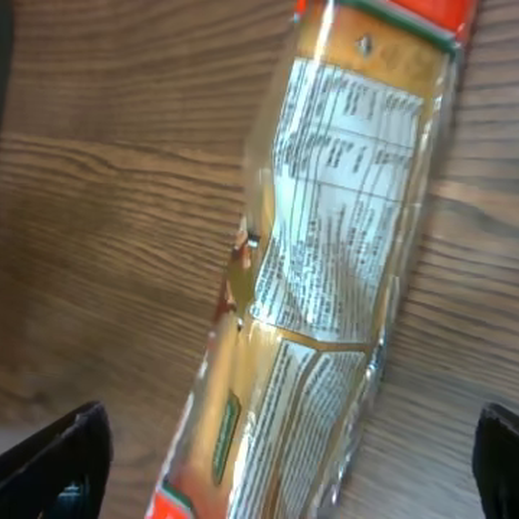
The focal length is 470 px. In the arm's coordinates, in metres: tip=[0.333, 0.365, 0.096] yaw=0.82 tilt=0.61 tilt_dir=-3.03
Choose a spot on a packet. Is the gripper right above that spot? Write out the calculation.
Packet: at (323, 289)
Going straight down, the gripper lands at: (411, 336)
Gap right in the picture ≈ -0.017 m
Gap up in the picture ≈ 0.023 m
Picture right, in the arm's axes = (cos(yaw), sin(yaw)) = (cos(0.82), sin(0.82)) = (0.682, 0.731)
Picture up, in the arm's axes = (-sin(yaw), cos(yaw)) = (-0.731, 0.682)
Move = gap right * picture right + gap up * picture up = -0.017 * (0.682, 0.731) + 0.023 * (-0.731, 0.682) = (-0.028, 0.003) m
Target = tip + move = (0.333, 0.365) + (-0.028, 0.003) = (0.305, 0.368) m
Distance to move = sqrt((-0.028)^2 + 0.003^2) = 0.028 m
Lined up (within 0.02 m)? 0.028 >= 0.02, so no
